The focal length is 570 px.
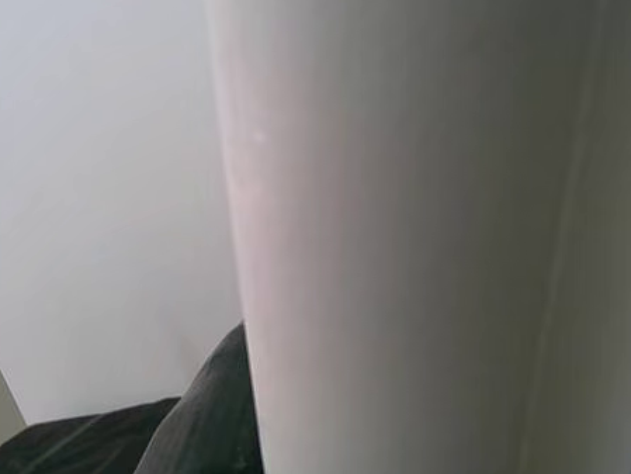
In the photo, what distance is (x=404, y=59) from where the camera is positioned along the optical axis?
1.75 inches

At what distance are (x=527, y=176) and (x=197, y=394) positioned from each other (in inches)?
1.72

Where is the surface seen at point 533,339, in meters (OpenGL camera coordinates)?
(0.020, -0.009, -0.051)

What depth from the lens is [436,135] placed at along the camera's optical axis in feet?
0.15

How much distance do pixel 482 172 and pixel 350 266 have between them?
0.01 m

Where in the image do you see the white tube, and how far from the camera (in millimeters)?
(475,253), 48 millimeters

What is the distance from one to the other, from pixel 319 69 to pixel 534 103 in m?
0.02

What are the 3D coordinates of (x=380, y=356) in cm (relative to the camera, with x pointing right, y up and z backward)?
(0.6, -1.1, -5.2)

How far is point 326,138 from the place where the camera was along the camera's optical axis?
49 mm

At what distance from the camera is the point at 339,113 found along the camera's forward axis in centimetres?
4.8

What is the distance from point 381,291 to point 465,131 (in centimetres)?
1.6

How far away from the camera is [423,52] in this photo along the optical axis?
44 millimetres

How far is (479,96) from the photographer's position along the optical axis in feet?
0.14

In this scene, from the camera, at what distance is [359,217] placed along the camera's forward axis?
1.94 inches

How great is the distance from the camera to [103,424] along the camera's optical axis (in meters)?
0.71
